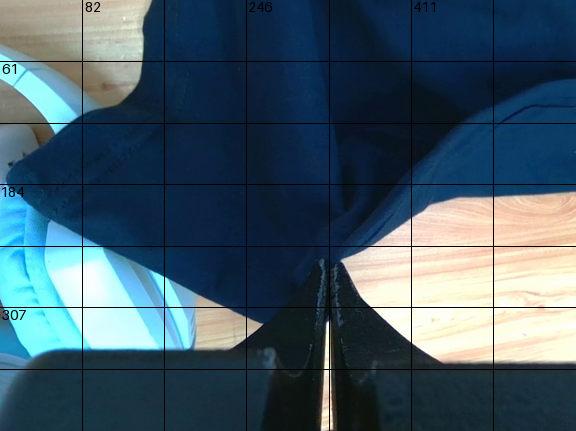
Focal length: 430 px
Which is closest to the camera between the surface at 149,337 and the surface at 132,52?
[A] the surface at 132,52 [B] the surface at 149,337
B

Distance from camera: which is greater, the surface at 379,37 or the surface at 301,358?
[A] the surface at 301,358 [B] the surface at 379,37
B

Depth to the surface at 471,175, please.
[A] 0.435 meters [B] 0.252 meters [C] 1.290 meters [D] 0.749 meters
B

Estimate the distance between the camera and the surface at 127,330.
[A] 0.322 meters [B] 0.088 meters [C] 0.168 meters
C

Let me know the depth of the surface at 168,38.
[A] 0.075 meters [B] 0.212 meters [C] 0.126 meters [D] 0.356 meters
B

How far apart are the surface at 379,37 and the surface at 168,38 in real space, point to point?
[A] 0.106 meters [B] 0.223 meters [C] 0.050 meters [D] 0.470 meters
A

